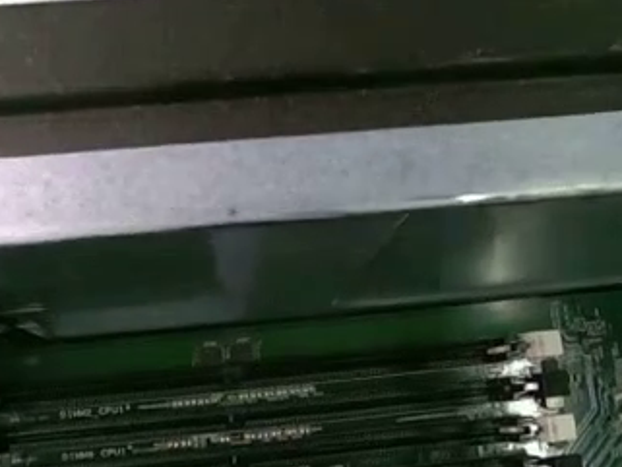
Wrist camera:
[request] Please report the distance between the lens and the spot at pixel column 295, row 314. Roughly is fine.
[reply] It's 19 cm away.
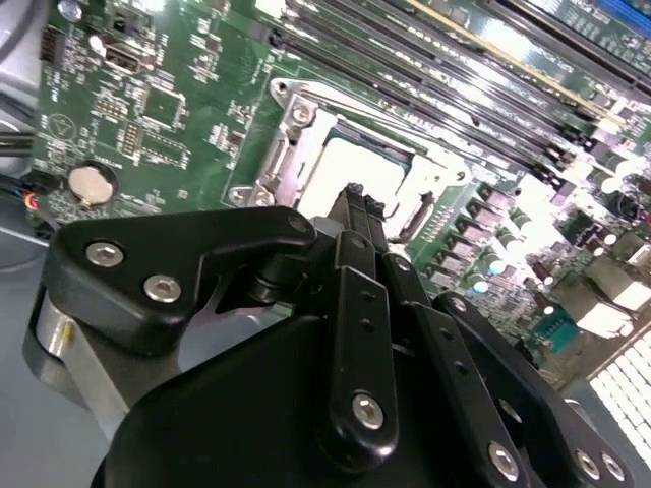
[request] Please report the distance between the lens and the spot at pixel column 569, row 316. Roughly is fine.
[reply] It's 23 cm away.
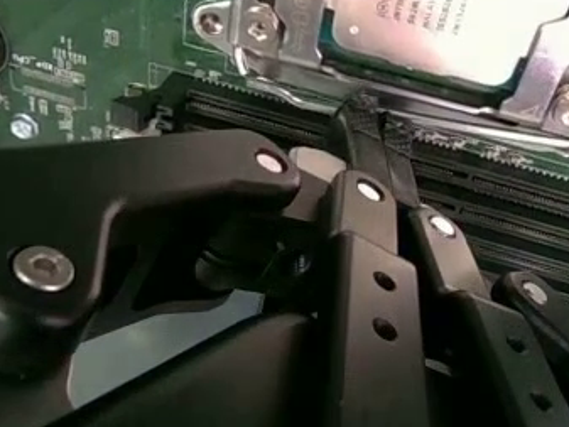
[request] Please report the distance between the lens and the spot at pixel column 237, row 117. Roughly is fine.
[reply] It's 16 cm away.
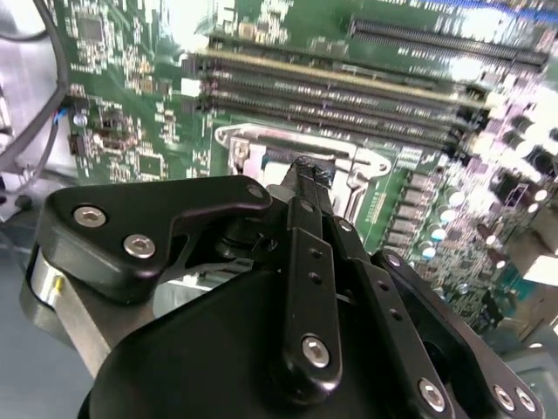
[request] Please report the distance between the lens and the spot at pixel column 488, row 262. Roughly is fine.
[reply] It's 23 cm away.
